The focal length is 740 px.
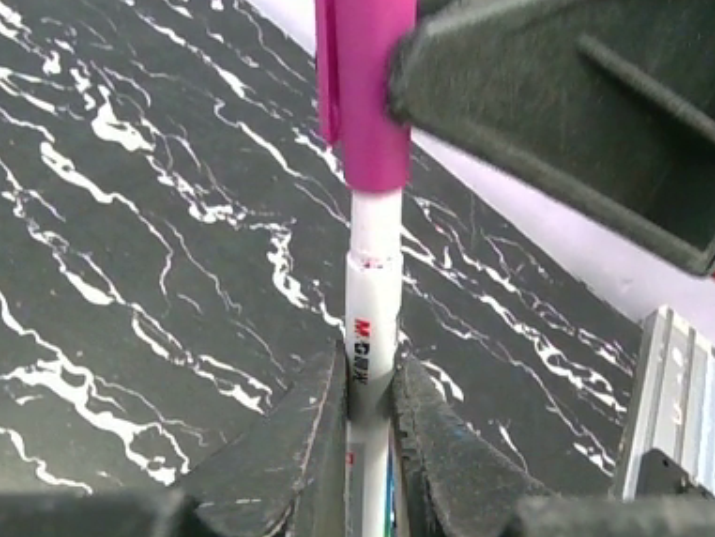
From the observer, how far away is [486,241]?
62.3 cm

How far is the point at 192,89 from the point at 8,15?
0.416 ft

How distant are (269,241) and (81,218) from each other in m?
0.119

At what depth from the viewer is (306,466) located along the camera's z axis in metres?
0.091

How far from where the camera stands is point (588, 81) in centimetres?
12.4

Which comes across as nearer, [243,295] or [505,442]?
[243,295]

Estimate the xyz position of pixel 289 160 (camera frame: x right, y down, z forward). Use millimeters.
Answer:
(-50, -80, 550)

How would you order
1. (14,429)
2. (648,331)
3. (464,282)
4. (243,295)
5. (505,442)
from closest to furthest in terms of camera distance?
(14,429) → (243,295) → (505,442) → (464,282) → (648,331)

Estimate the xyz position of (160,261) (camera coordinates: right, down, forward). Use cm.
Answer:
(-11.4, -0.4, 43.0)

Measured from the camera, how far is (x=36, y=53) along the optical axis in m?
0.482

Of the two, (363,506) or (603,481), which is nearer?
(363,506)

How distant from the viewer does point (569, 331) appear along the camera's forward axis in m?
0.605

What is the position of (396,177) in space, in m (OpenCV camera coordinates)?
(0.006, -0.014, 0.118)

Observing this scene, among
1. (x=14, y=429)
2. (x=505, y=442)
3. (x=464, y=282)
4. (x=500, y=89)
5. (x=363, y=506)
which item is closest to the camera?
(x=500, y=89)

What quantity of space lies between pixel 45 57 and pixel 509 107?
17.65 inches

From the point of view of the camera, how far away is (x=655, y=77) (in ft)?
0.438

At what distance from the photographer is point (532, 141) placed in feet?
0.403

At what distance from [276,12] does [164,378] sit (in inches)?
16.23

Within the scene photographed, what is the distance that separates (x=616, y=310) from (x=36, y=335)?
1.632ft

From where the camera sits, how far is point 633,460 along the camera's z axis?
1.762ft

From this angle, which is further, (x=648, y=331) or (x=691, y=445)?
(x=648, y=331)

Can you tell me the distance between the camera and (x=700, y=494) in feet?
1.817

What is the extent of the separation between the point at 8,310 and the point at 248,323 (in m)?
0.130
